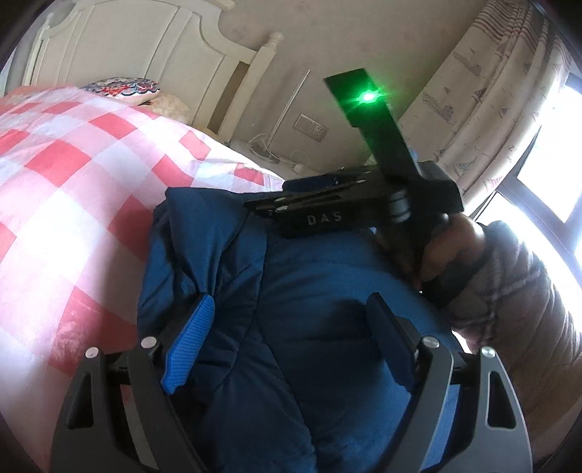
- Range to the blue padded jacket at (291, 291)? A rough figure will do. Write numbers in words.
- Twelve centimetres
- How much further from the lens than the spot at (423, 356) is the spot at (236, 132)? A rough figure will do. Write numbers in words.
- Ninety centimetres
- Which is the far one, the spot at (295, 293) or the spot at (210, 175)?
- The spot at (210, 175)
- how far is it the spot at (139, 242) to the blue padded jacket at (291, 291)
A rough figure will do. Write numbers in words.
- Thirteen centimetres
